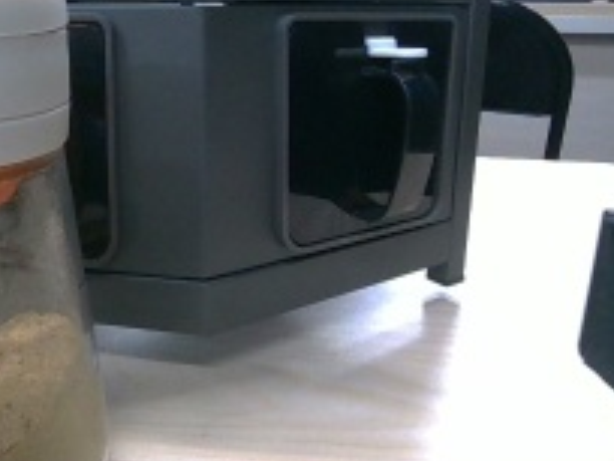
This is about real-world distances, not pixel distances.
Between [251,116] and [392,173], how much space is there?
0.054 metres

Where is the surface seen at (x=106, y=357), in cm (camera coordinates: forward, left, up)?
(25.4, 7.9, -5.0)

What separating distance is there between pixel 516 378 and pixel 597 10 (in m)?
1.526

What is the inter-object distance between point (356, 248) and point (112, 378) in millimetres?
105

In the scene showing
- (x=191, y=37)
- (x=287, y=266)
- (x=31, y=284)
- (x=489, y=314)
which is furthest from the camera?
(x=489, y=314)

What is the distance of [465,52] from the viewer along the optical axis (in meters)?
0.267

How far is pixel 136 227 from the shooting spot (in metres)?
0.216

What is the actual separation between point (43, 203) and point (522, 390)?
7.33 inches

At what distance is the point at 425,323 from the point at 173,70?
164 mm

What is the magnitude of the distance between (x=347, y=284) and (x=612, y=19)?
5.062 feet

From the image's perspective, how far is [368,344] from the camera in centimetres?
27.6

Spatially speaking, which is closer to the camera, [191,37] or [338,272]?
[191,37]

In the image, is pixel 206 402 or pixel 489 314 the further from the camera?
pixel 489 314

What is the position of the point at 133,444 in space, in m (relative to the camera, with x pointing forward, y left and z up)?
(0.206, 0.055, -0.068)

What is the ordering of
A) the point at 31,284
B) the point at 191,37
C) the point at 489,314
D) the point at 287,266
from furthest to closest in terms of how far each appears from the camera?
1. the point at 489,314
2. the point at 287,266
3. the point at 191,37
4. the point at 31,284

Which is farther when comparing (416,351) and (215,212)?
(416,351)

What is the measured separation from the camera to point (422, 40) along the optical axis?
9.74 inches

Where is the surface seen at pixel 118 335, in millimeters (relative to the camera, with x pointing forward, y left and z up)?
(270, 79, -44)

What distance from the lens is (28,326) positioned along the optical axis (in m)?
0.142

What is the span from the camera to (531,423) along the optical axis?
23.4cm

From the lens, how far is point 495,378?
25.9 centimetres

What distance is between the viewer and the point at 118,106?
0.668 ft

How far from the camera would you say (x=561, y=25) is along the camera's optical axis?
5.168 feet
